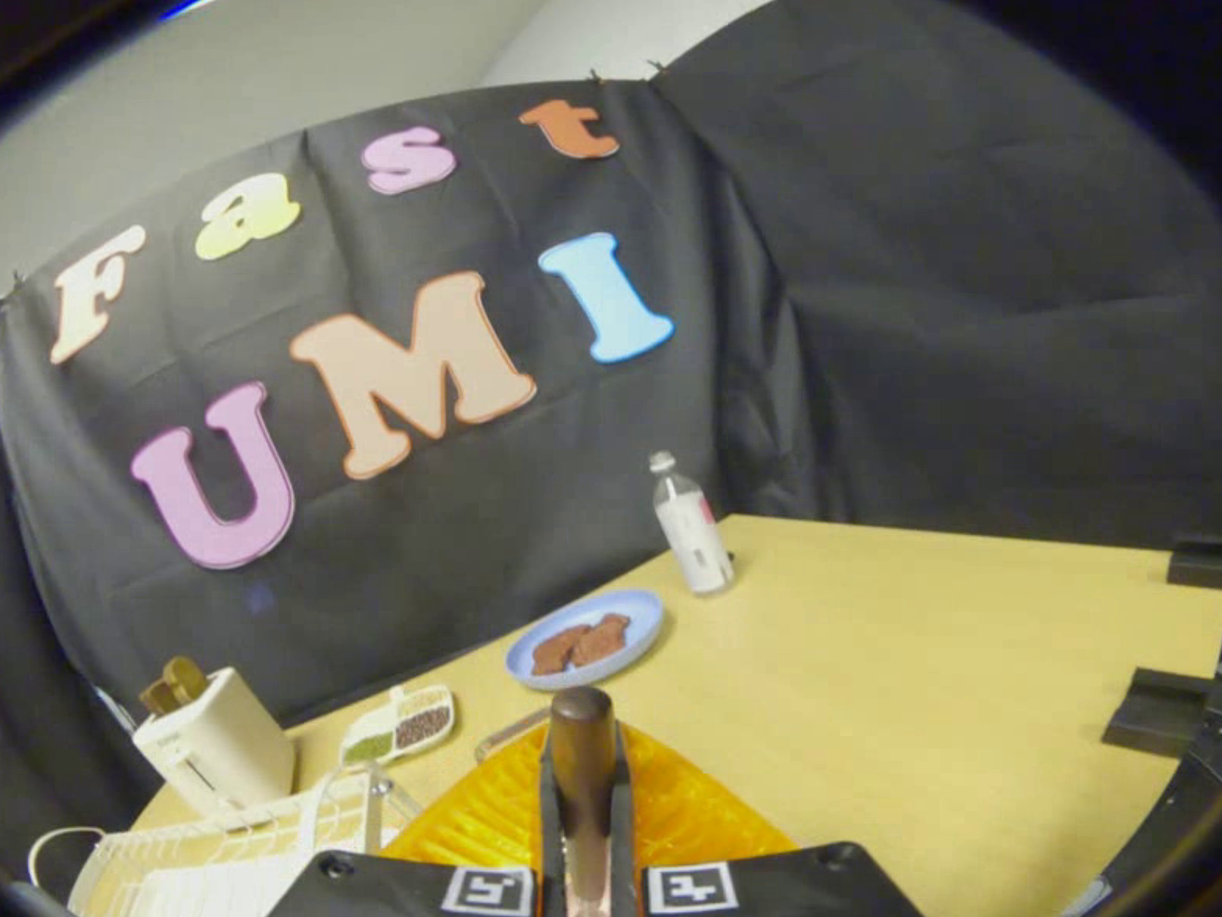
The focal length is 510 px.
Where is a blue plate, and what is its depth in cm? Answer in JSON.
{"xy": [630, 602], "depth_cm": 67.3}
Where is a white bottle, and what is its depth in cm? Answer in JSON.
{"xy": [685, 516], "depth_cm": 60.2}
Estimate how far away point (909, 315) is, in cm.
76.4
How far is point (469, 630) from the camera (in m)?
0.909
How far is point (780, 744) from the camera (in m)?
0.317
